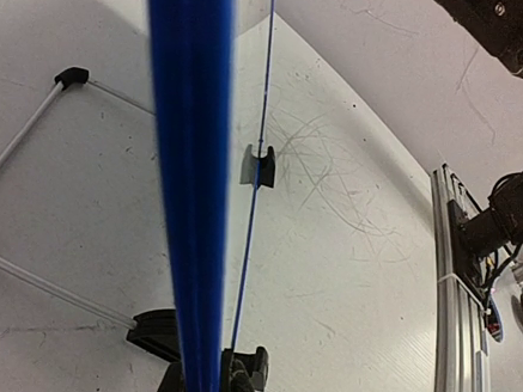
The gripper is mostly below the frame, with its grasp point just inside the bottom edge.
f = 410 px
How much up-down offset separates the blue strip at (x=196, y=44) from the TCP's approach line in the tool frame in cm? Up 8.2 cm.
